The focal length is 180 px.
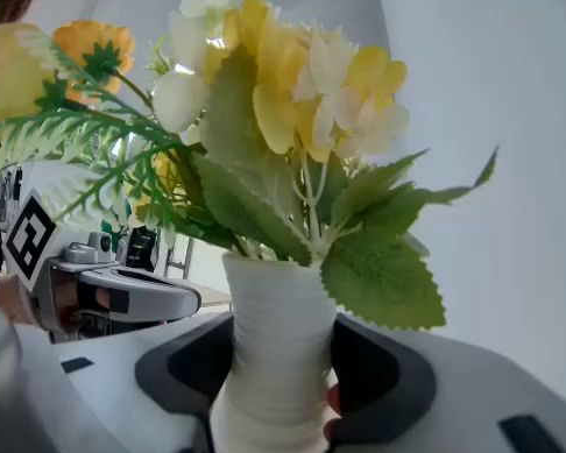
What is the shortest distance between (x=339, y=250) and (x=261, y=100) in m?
0.06

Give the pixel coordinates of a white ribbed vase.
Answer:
(270,400)

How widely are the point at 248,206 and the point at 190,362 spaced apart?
66 mm

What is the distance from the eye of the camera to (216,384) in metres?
0.07

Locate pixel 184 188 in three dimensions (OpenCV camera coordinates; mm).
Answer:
(-42, -17, 69)

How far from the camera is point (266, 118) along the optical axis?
0.194 ft

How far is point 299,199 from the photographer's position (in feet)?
0.23

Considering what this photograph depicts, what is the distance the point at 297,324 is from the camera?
0.07 meters

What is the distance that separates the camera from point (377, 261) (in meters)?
0.06

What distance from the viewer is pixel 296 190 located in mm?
69

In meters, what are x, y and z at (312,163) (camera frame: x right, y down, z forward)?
(0.012, -0.025, 0.068)

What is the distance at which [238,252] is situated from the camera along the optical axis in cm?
7.6

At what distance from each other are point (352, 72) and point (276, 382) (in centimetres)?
14.0

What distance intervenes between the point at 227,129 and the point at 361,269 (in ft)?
0.24

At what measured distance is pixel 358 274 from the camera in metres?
0.06
